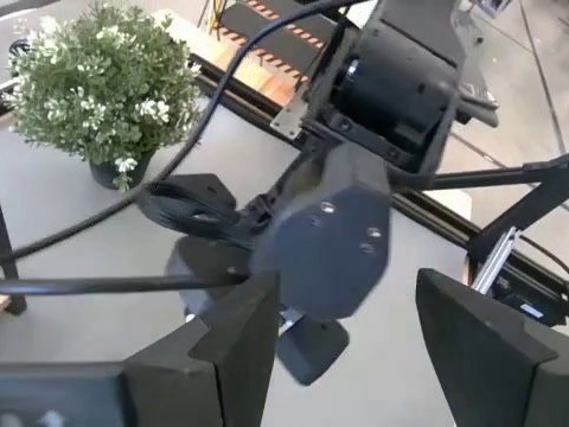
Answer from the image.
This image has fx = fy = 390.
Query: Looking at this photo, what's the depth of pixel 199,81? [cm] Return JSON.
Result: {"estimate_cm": 70.0}
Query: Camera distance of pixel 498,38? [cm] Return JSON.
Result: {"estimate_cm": 457.2}
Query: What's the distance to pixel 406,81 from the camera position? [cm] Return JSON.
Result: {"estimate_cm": 19.9}
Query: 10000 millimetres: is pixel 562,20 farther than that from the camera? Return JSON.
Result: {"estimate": false}
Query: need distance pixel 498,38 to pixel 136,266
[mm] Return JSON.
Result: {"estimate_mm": 5473}
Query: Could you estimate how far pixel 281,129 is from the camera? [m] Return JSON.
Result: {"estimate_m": 0.689}
